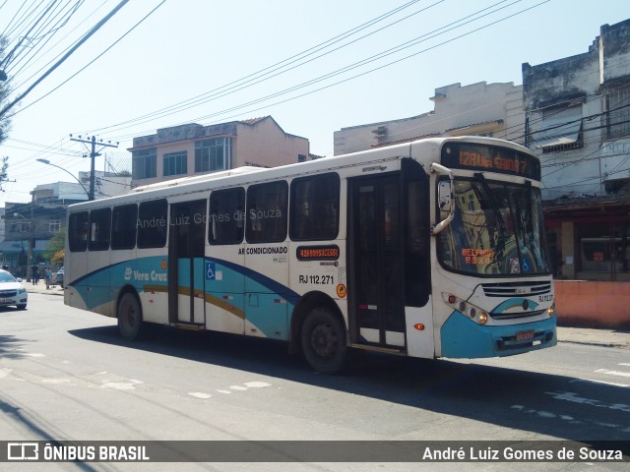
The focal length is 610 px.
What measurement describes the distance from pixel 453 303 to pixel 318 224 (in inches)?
107

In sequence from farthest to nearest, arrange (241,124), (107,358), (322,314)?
(241,124)
(107,358)
(322,314)

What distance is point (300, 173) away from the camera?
1008cm

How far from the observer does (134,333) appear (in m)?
14.2

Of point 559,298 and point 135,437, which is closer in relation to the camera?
point 135,437

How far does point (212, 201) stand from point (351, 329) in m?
4.45

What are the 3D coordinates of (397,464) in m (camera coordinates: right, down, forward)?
(0.76, 2.11, 5.63)

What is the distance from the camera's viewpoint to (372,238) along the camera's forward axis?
8922mm

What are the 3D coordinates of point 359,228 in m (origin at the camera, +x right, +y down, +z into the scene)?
(0.67, -0.11, 9.09)

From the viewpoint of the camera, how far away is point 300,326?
33.3 ft

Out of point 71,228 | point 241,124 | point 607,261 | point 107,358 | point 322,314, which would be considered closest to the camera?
point 322,314

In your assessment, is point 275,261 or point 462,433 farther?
point 275,261

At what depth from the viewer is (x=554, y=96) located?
2294 cm

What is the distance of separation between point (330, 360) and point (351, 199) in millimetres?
2560

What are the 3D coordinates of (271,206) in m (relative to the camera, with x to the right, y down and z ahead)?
(-0.76, -0.52, 10.62)

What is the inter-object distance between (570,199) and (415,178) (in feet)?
43.6

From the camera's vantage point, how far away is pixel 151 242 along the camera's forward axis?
13609mm

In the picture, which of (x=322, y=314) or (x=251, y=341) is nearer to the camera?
(x=322, y=314)

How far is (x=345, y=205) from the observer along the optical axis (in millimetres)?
9250

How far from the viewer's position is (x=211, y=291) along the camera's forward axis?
11906 mm

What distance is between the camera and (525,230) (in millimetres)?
8688

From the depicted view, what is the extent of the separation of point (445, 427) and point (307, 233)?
13.4ft

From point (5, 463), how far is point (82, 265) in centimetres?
1101
